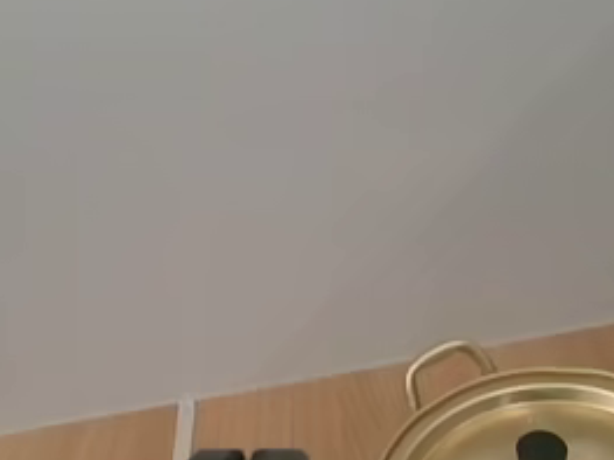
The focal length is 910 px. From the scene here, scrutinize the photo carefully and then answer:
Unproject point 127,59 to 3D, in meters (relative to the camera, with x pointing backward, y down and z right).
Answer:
(-0.518, -0.096, -0.101)

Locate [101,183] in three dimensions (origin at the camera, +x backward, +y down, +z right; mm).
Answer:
(-558, -28, -124)

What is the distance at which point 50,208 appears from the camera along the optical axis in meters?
0.568

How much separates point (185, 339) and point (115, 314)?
5.0 cm

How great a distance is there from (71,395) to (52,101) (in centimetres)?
22.5

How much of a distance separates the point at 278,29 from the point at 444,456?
0.249m

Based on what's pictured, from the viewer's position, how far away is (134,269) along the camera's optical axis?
59.3 centimetres

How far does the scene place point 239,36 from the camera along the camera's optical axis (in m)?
0.512

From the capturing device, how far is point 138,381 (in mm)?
642

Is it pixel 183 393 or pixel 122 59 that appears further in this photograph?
pixel 183 393

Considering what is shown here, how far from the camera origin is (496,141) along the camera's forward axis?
0.550 m

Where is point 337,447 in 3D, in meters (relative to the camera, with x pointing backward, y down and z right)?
(-0.582, 0.141, 0.020)

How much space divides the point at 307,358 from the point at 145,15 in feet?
0.853

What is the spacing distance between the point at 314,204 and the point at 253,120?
0.223 feet

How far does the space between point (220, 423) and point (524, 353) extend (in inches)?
8.46

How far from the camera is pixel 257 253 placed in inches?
23.16

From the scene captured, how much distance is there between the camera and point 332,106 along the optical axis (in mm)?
535

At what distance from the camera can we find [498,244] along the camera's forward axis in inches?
23.14

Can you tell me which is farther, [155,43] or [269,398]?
[269,398]

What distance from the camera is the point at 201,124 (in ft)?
1.771
